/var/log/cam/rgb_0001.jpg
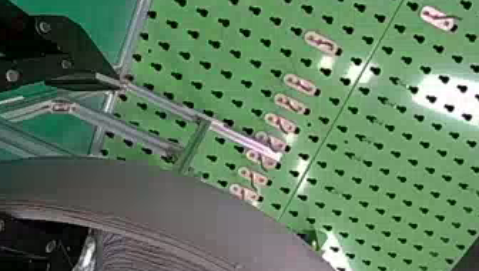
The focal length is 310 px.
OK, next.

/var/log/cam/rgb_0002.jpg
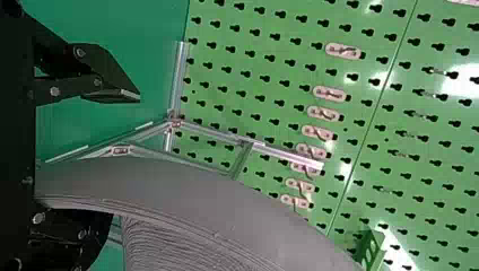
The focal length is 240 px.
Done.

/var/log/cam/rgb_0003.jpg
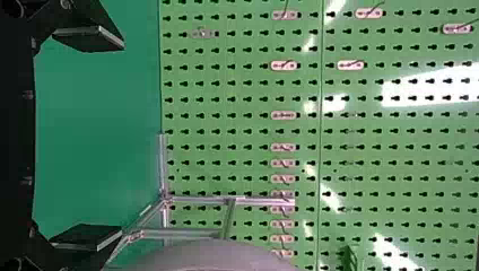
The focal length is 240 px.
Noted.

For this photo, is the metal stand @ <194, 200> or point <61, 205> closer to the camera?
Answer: point <61, 205>
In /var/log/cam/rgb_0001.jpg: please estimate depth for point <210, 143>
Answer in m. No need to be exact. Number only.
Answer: 0.73
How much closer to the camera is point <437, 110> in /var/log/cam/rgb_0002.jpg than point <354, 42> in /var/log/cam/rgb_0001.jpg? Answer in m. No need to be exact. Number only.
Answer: 0.11
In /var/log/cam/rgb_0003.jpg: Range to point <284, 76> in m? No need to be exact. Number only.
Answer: 0.74
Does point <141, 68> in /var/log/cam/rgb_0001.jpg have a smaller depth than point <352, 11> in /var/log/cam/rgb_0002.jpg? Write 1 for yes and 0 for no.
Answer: 0
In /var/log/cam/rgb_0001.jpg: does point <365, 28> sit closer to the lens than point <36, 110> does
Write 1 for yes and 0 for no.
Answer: 0
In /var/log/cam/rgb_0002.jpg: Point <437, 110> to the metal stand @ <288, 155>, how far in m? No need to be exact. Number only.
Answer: 0.35
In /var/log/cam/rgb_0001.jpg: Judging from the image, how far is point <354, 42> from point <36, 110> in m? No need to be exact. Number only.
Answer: 0.61
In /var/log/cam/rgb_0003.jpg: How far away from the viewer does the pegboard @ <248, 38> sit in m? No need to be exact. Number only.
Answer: 0.73
